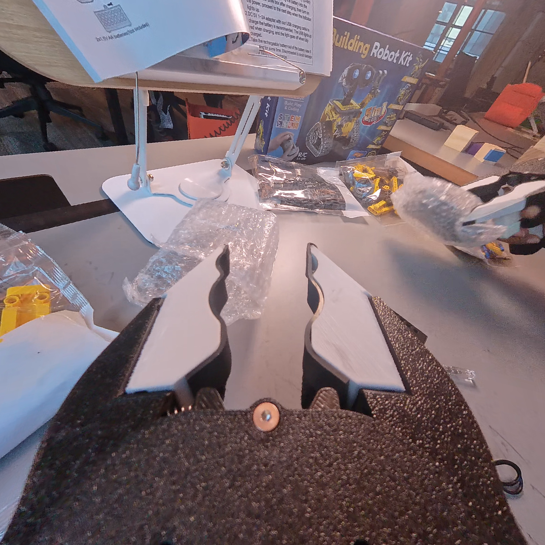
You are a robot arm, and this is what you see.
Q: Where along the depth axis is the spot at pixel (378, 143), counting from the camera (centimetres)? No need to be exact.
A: Relative to the camera, the spot at pixel (378, 143) sits at a depth of 57 cm.
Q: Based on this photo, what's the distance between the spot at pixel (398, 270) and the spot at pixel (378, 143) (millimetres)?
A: Measured in 3D, the distance from the spot at pixel (398, 270) to the spot at pixel (378, 143) is 398 mm.
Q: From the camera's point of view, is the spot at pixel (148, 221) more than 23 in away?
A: no
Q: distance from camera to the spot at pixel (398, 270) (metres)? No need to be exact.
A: Seen from the camera, the spot at pixel (398, 270) lies at a depth of 0.34 m.
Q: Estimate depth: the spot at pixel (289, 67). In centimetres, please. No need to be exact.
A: In this image, the depth of the spot at pixel (289, 67) is roughly 26 cm.
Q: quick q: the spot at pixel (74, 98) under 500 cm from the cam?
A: yes
